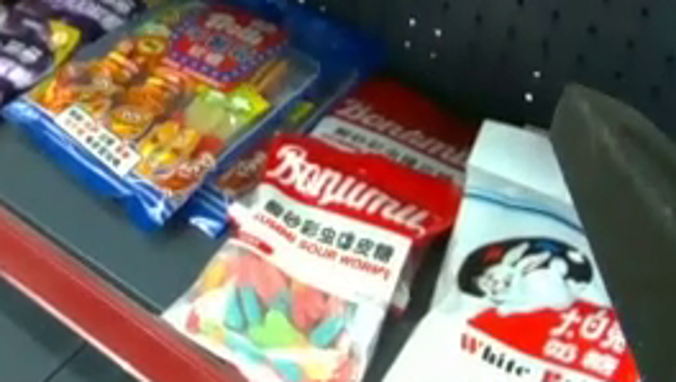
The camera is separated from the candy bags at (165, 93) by 0.602 m.
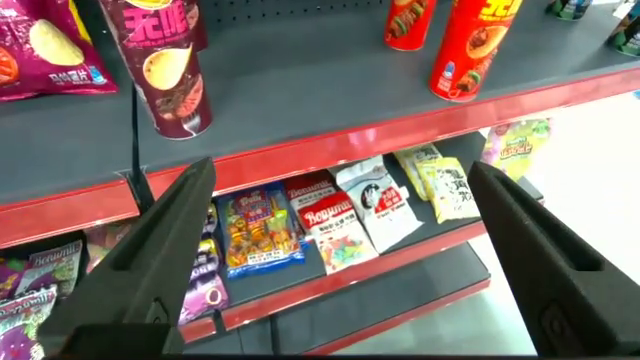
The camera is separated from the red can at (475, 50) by 0.373 m.
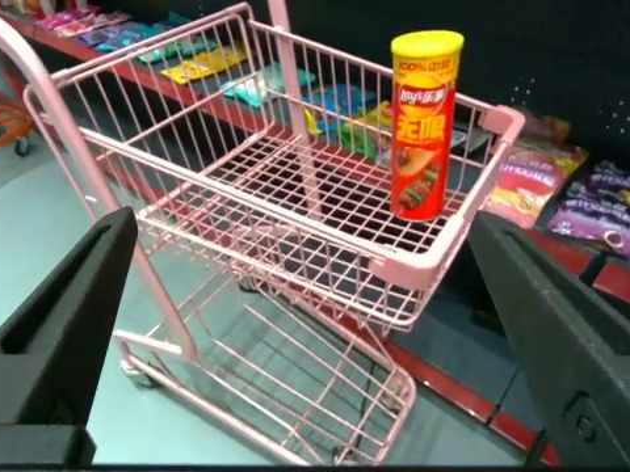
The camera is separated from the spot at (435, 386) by 0.926 m.
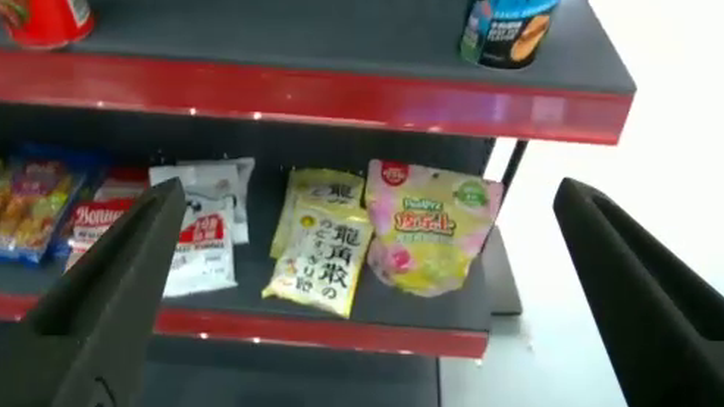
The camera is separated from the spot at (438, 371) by 1.095 m.
